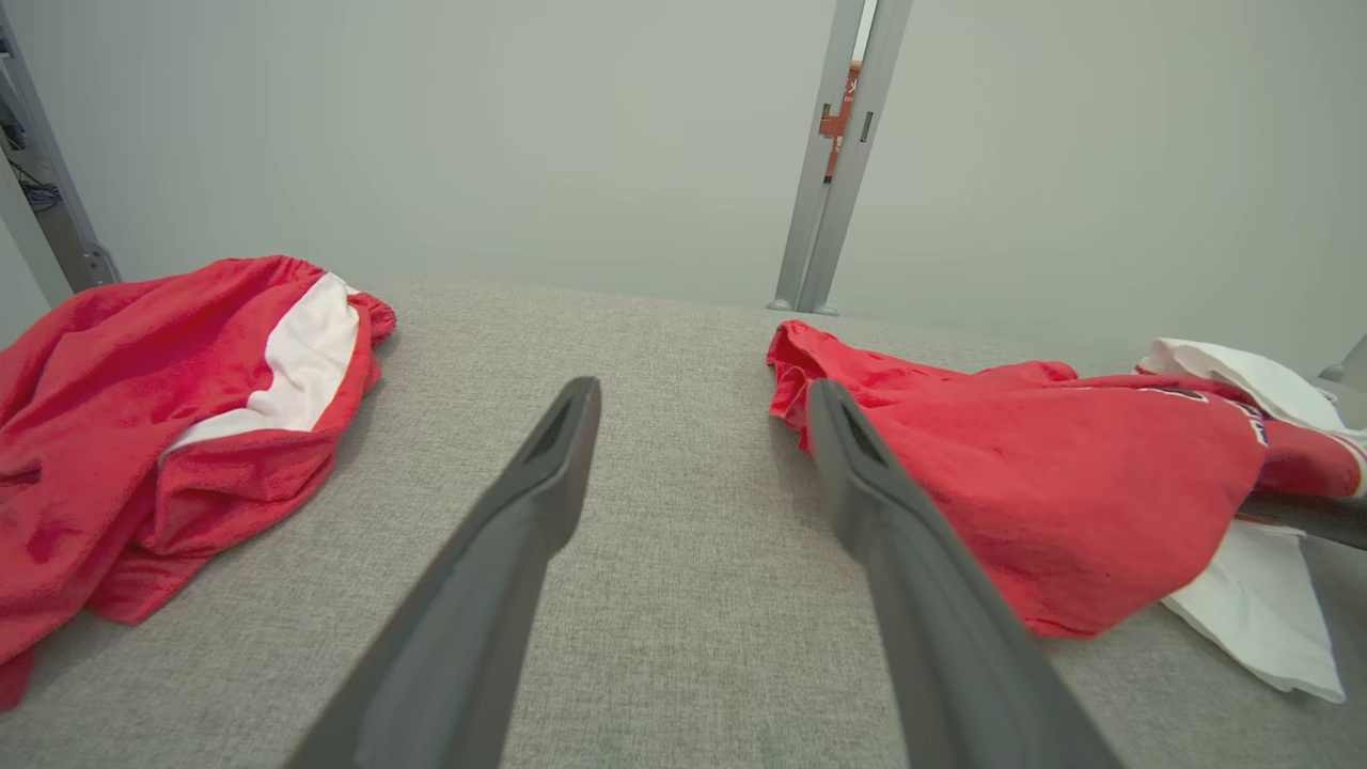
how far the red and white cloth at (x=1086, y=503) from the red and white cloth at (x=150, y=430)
33.9 cm
